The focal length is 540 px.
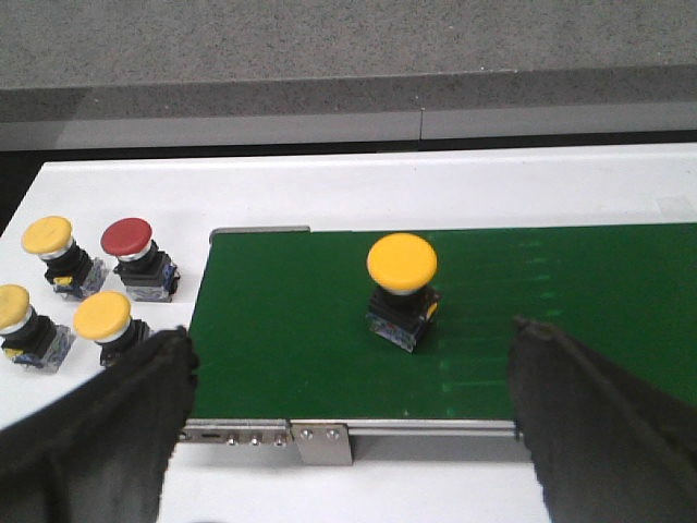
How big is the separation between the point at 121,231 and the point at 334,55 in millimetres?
257

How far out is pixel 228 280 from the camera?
1.272 ft

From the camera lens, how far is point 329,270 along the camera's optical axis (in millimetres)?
388

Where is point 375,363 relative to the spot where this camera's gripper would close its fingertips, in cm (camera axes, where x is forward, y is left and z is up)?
(22.1, -1.6, -4.5)

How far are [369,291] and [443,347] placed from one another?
0.065 metres

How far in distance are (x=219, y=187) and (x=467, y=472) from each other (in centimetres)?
35.1

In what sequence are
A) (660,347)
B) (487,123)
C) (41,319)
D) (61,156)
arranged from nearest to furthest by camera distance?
(660,347)
(41,319)
(487,123)
(61,156)

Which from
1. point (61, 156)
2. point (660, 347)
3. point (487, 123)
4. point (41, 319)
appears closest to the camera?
point (660, 347)

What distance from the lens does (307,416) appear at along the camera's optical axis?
0.317 meters

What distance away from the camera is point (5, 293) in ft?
1.251

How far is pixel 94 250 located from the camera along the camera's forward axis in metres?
0.504

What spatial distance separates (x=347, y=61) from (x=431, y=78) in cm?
8.1

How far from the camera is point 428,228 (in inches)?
19.54

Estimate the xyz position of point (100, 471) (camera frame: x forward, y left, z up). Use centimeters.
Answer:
(7.3, 3.4, -3.1)

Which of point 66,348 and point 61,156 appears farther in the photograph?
point 61,156

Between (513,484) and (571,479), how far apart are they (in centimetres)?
29.6

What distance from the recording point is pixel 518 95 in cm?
50.5

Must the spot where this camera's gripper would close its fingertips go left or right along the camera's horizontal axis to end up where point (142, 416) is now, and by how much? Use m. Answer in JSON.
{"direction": "left", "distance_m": 0.033}

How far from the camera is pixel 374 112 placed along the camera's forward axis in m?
0.531

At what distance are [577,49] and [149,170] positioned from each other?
0.439m

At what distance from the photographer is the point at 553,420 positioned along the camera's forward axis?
9.5cm

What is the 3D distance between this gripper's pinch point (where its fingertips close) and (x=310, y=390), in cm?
22.1

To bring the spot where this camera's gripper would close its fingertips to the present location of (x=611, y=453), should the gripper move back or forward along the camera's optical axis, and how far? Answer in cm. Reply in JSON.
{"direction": "back", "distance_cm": 4.0}

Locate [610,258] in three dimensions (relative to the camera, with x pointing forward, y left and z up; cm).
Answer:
(37.7, -18.2, -1.3)

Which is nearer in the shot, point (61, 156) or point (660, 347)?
point (660, 347)

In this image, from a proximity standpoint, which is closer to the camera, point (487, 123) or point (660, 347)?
point (660, 347)

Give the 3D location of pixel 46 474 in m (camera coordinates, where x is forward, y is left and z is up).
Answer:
(0.061, 0.034, -0.026)
